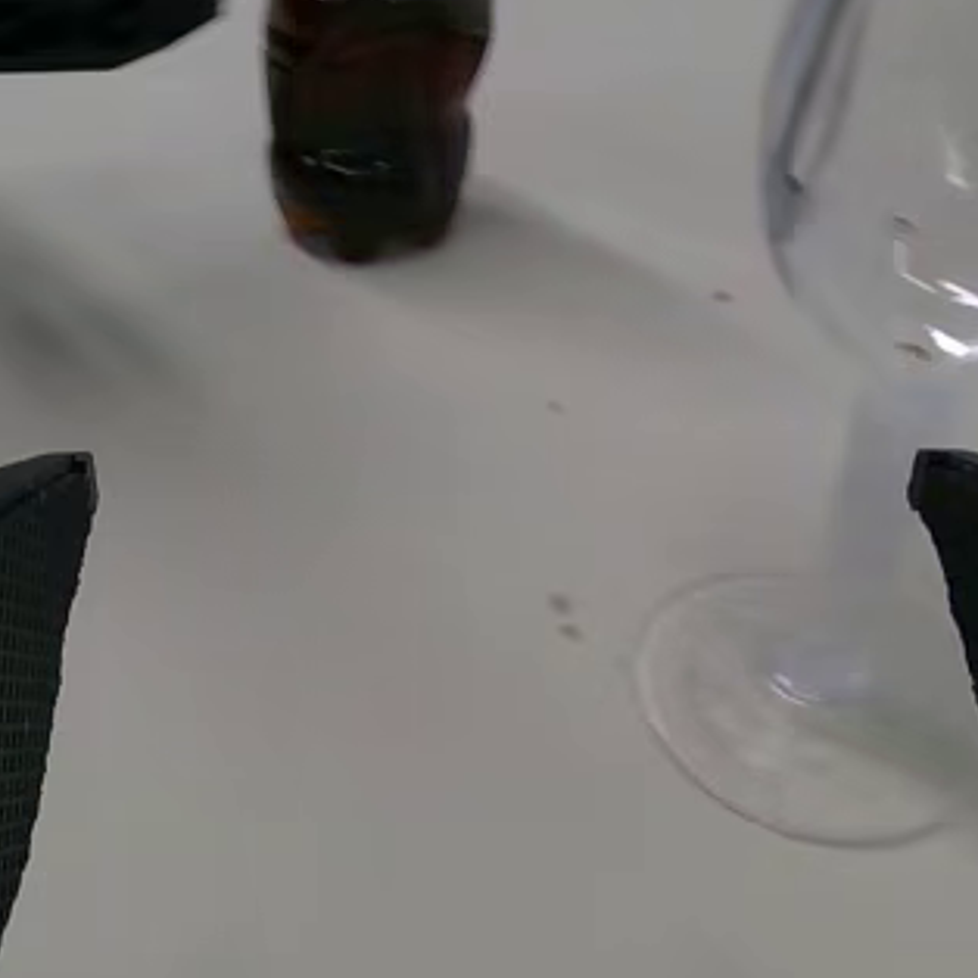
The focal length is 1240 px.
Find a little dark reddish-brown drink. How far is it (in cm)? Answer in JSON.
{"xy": [378, 32], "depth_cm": 33.8}
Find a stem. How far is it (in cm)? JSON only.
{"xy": [820, 668], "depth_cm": 26.7}
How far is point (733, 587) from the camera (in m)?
0.285
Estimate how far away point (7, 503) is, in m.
0.085
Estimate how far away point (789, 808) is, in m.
0.238
